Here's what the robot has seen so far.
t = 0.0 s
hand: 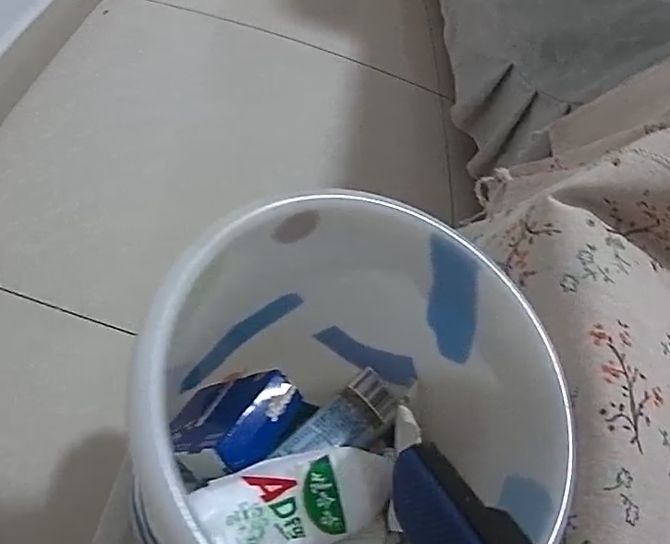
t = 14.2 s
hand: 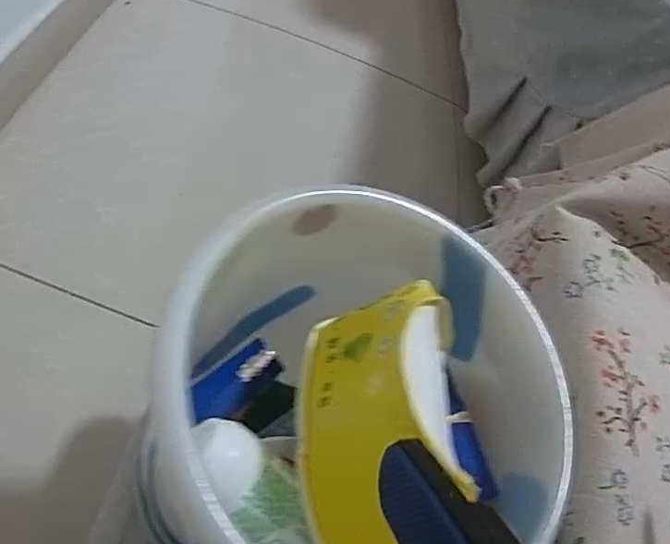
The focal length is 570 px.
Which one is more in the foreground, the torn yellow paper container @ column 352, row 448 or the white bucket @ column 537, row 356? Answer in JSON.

{"result": "torn yellow paper container"}

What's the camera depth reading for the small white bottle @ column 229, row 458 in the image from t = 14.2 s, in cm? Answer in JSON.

{"result_cm": 20.6}

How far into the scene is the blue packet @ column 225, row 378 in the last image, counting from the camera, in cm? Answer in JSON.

{"result_cm": 27.3}

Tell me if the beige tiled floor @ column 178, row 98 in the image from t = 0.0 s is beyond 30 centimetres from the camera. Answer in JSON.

{"result": true}

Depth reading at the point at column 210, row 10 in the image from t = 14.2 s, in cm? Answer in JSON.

{"result_cm": 84.5}

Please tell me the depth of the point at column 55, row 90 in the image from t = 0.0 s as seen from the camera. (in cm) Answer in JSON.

{"result_cm": 63.9}

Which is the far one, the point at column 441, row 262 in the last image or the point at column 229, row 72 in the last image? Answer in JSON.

{"result": "point at column 229, row 72 in the last image"}

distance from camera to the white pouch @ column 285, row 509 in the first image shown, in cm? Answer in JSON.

{"result_cm": 24.2}

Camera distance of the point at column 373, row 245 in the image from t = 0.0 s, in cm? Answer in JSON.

{"result_cm": 26.4}

